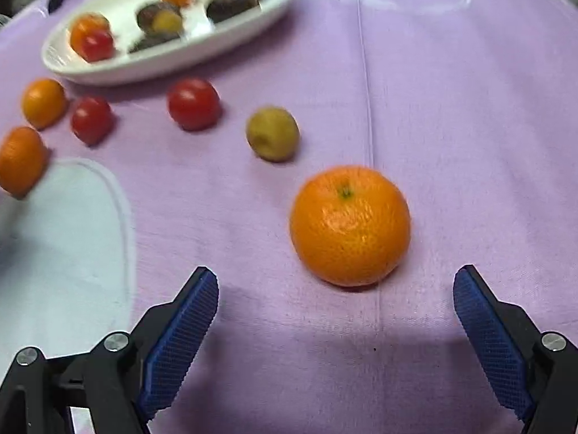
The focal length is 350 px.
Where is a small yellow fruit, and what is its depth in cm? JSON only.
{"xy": [273, 135], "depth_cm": 16.2}
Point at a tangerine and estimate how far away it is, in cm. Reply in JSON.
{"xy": [349, 215], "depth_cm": 11.5}
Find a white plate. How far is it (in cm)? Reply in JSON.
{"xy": [204, 40], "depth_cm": 19.8}
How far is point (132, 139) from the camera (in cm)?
18.7
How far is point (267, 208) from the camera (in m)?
0.16
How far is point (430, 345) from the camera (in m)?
0.12
